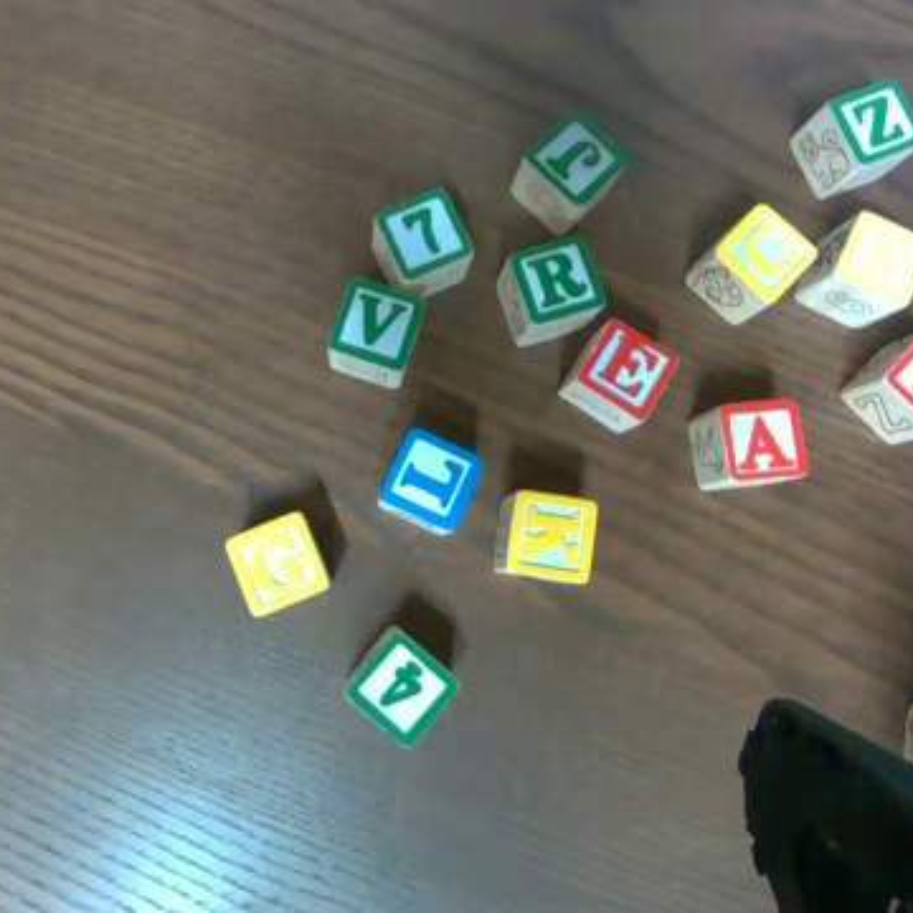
**Is the gap between the fingertips and the yellow cube at pixel (275, 559) smaller than 0.3 m? Reply YES or NO.**
YES

**After a 0.1 m push forward along its pointing axis, is the end effector still shy of the red-lettered wooden cube at pixel (620, 379)? Reply YES or NO.**
YES

**Fingertips to the yellow-topped cube at pixel (861, 280): how far?**
0.308 m

**what's the side-to-side gap from the fingers to the blue cube at pixel (432, 480)**
right: 0.034 m

**What's the sideways correction so the jaws line up with the red-lettered wooden cube at pixel (620, 379)?**
right: 0.104 m

